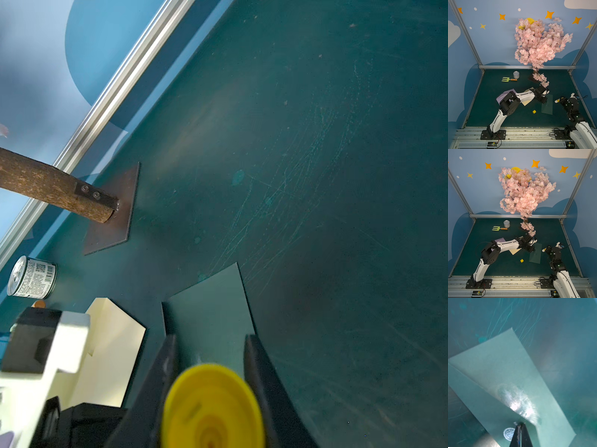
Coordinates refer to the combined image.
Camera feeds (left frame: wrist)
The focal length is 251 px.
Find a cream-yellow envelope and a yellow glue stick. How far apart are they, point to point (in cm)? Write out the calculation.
Cream-yellow envelope: at (112, 349), depth ≈ 33.8 cm
Yellow glue stick: at (212, 402), depth ≈ 7.1 cm
Gap in the image plane ≈ 17.7 cm
Depth gap = 33.8 - 7.1 = 26.7 cm
Total distance = √(gap in the image plane² + depth gap²) = √(17.7² + 26.7²) = 32.0 cm
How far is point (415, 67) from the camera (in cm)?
22.0
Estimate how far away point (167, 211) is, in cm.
37.3
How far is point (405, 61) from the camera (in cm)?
22.8
